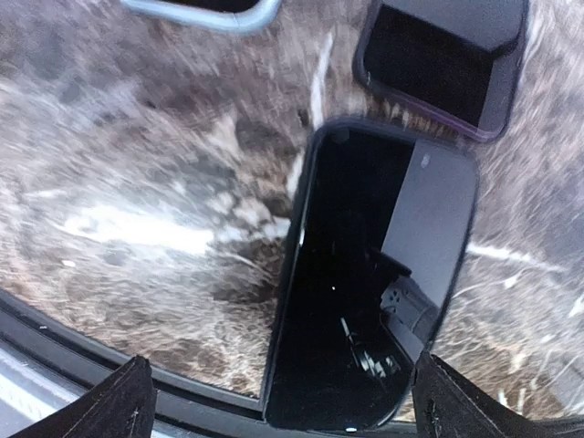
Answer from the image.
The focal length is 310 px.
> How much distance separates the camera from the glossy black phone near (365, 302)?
12.8 cm
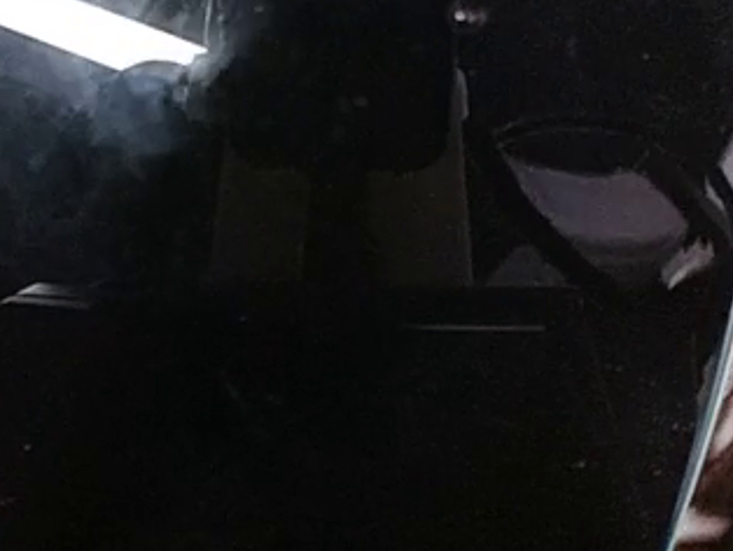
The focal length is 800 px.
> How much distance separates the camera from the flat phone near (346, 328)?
6.6 cm
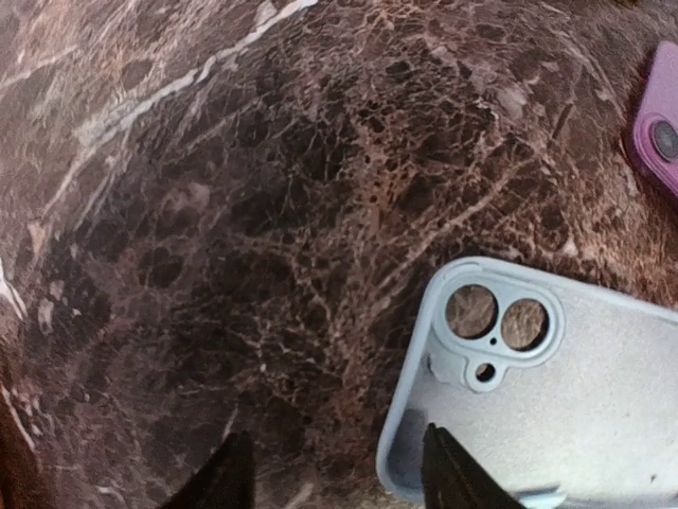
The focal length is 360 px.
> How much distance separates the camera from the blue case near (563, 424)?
9.3 cm
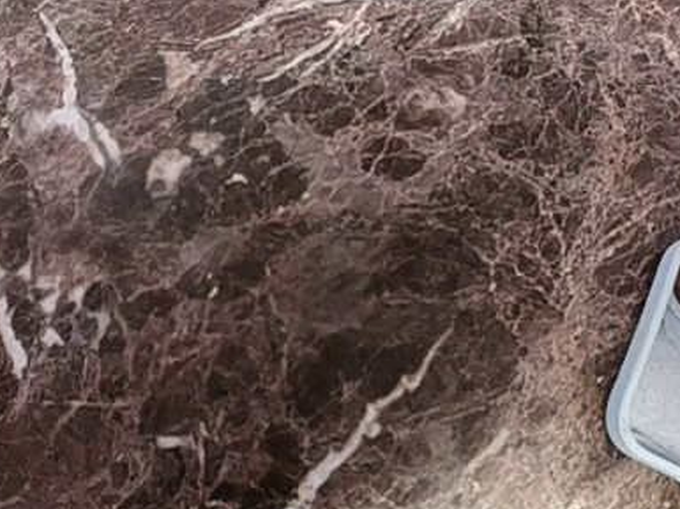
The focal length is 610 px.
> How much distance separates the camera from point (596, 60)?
19.7 cm
